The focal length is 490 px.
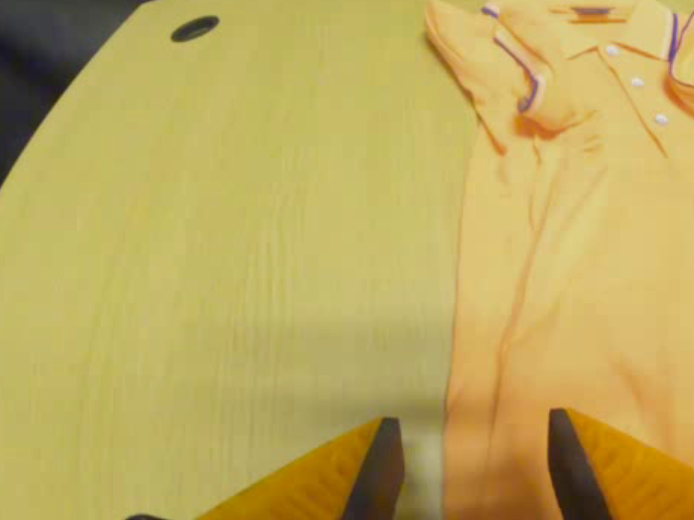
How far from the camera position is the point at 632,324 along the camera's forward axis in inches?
7.07

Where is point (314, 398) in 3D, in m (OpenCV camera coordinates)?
(-0.016, 0.067, 0.200)

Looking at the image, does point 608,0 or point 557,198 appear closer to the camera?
point 557,198

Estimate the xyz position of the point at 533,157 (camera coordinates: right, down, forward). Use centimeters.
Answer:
(10.1, -6.3, 24.3)

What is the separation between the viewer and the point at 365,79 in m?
0.33

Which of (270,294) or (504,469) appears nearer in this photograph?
(504,469)

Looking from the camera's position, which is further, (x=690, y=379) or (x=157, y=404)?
(x=157, y=404)

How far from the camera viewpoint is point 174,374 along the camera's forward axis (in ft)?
0.72

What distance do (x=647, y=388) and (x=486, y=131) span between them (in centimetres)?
18.4

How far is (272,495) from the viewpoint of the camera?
0.352 feet

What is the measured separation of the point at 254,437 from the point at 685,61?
15.53 inches

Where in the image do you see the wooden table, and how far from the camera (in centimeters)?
[222, 226], 26.9 centimeters

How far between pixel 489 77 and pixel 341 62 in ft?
0.42

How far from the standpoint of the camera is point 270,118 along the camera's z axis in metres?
0.32

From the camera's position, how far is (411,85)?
31.4cm

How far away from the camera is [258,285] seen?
24.0 centimetres

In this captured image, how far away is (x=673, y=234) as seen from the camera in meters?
0.20

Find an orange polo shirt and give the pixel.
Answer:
(688,287)

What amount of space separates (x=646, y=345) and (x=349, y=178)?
0.604ft
